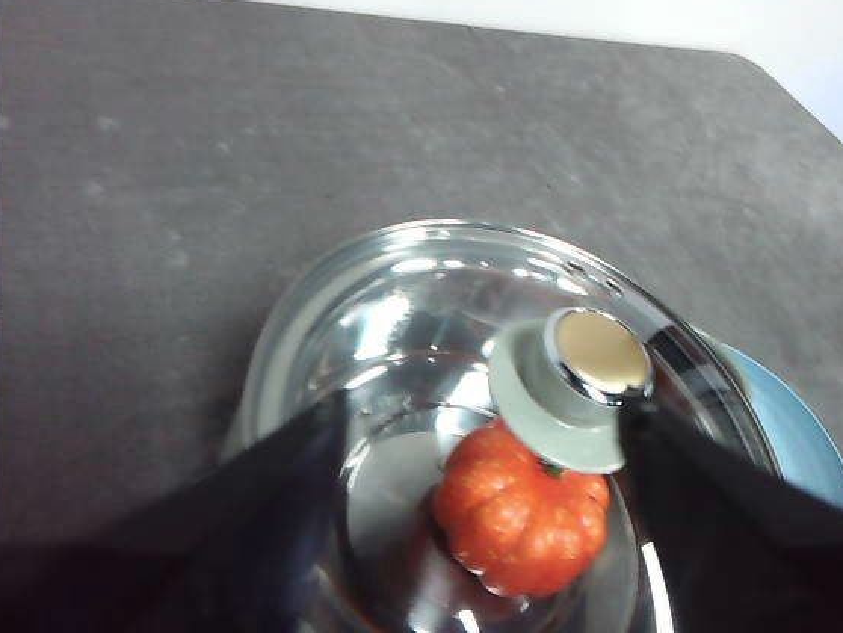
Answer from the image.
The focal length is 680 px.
**Project the fingertip-to-orange pumpkin @ [520, 518] vector onto the approach axis: how long is it (cm)?**
13 centimetres

**Should the TCP slide left or right to align with the orange pumpkin @ [520, 518]?**
Right

